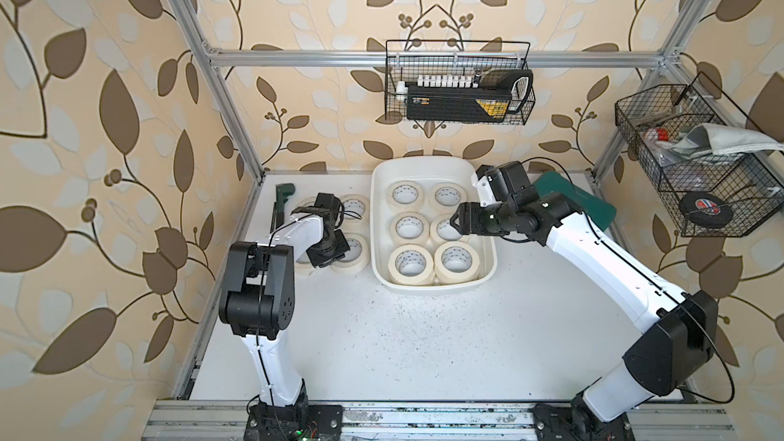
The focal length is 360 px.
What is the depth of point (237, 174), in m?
1.160
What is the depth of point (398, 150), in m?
1.198
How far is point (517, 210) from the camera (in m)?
0.614
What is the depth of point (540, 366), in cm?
83.9
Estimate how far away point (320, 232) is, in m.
0.715
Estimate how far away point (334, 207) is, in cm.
84.8
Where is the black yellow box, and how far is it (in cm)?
(491, 98), 84.5 cm
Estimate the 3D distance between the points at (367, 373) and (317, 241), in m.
0.350
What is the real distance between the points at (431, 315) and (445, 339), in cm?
7.0
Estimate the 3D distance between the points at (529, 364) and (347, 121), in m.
0.838
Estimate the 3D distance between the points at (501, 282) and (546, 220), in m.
0.459
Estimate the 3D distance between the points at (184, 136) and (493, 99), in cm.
75.9
